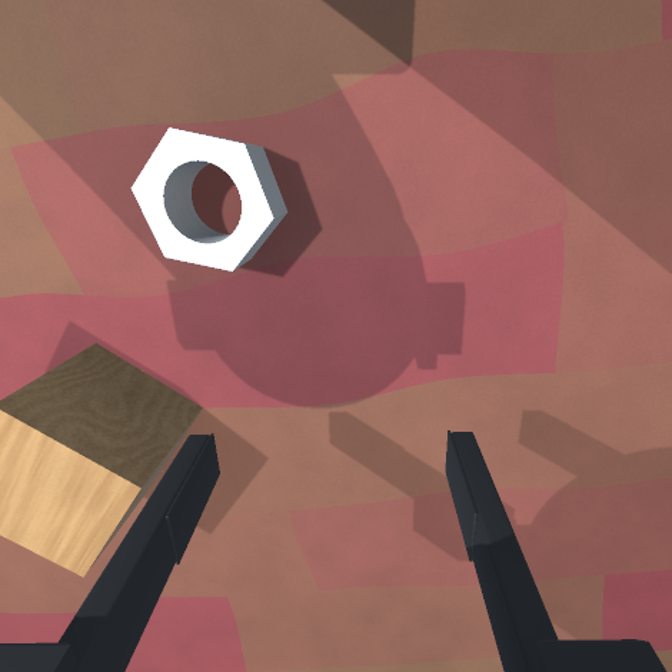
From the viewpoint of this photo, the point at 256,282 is 16 centimetres away.
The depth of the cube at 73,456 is 14 centimetres.
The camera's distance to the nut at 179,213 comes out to 15 centimetres.
